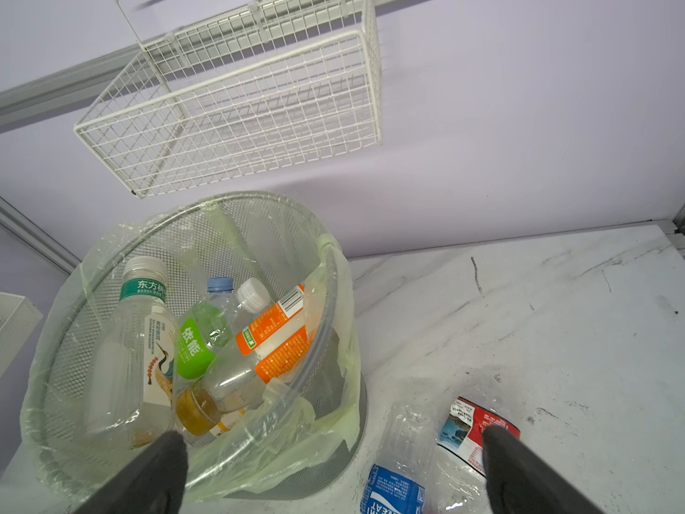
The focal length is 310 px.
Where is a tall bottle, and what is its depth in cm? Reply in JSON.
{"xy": [127, 415], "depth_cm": 23.3}
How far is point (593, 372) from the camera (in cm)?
39.7
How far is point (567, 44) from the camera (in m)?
0.35
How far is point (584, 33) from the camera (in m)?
0.34
